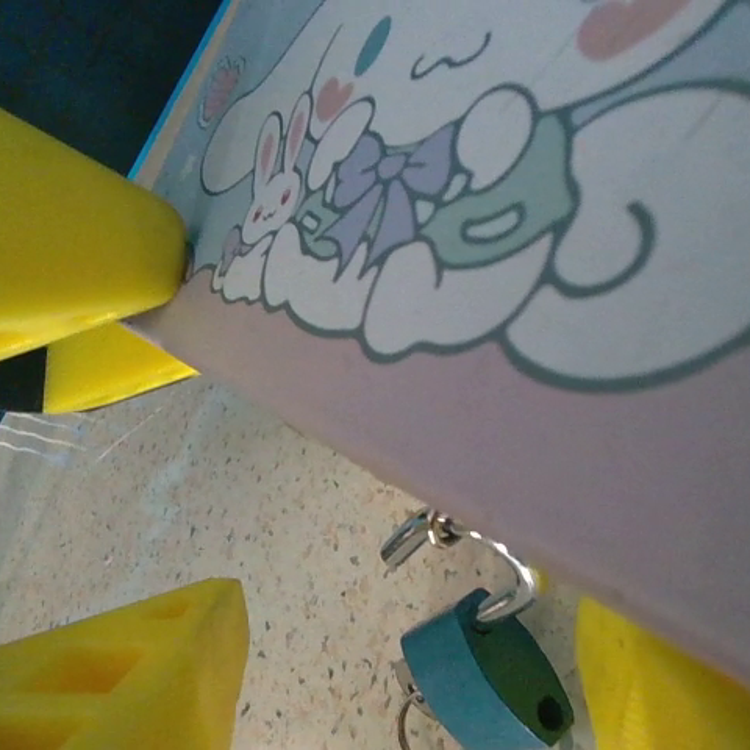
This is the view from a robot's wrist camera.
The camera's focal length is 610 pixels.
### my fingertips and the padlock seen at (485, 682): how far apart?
About 19 millimeters straight-line.

